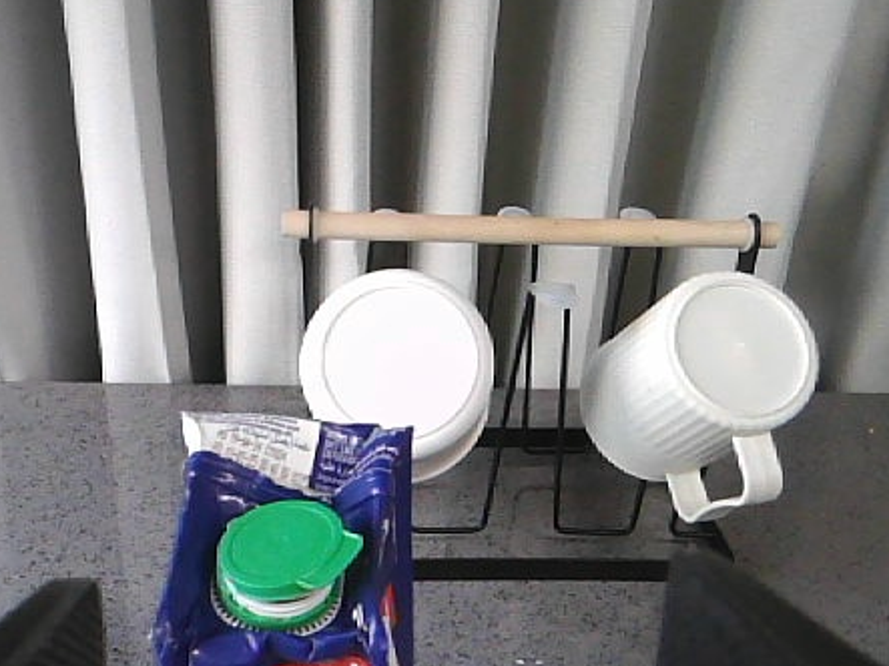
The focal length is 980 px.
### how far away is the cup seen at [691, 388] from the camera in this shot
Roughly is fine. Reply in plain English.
Maybe 423 millimetres.

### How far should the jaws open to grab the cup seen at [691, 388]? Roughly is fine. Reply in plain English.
Somewhere near 111 millimetres.

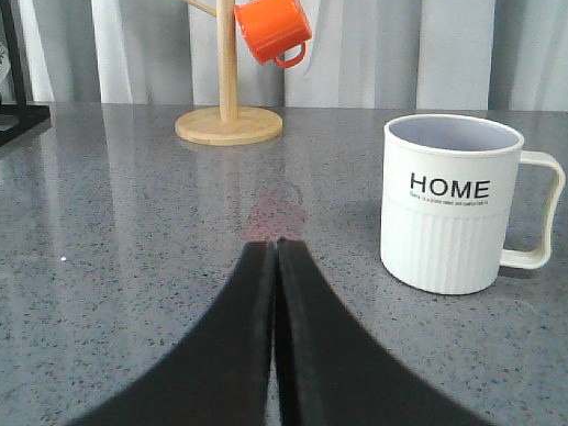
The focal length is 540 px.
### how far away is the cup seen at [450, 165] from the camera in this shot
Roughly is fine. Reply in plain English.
Maybe 308 millimetres.

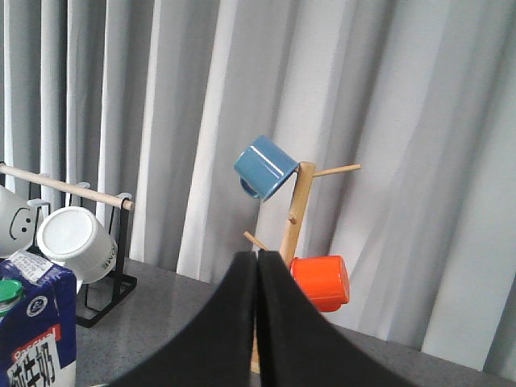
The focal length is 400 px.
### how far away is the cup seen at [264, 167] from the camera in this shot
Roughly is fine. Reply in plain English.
Maybe 530 millimetres.

